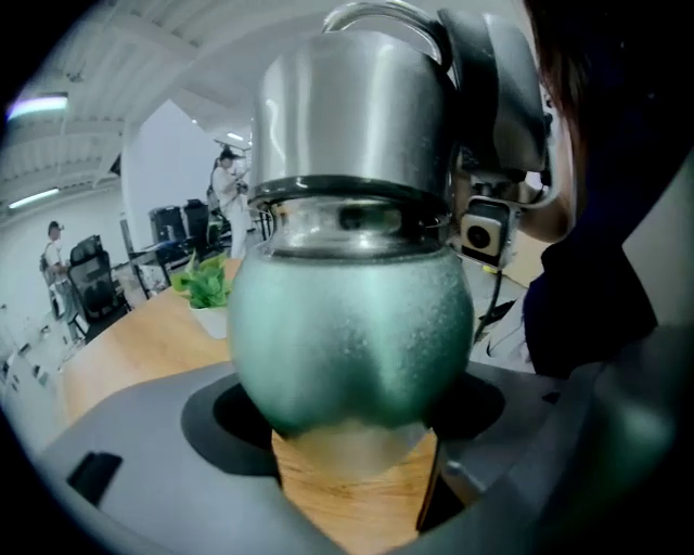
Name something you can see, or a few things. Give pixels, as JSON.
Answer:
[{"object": "green travel cup", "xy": [352, 335]}, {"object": "lid", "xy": [352, 107]}]

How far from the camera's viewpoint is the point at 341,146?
0.035m
